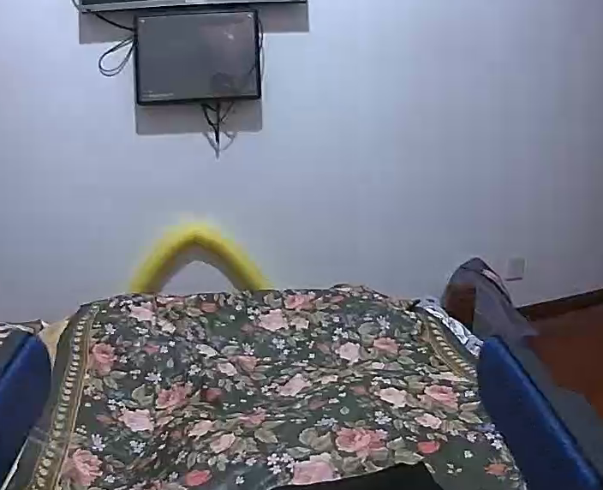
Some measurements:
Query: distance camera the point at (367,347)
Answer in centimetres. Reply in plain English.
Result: It's 97.7 centimeters away.
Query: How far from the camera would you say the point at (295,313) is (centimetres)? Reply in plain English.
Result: Estimated at 106.4 centimeters.
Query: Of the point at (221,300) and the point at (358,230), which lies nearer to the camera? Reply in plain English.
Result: The point at (221,300).
